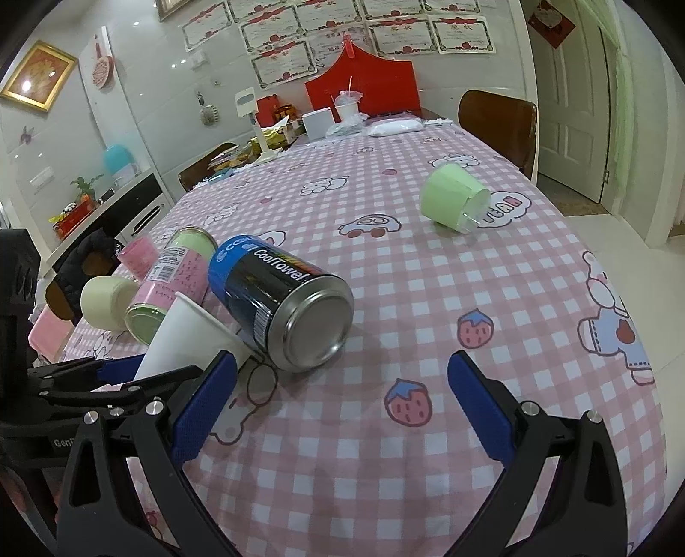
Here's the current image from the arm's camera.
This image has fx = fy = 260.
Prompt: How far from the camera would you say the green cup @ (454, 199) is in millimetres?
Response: 203 mm

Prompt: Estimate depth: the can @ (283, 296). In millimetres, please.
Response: 134 mm

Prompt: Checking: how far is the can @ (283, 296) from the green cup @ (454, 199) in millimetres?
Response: 162 mm

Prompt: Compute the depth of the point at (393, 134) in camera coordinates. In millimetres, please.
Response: 568 mm

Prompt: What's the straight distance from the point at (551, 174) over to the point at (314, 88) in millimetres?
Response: 1982 mm

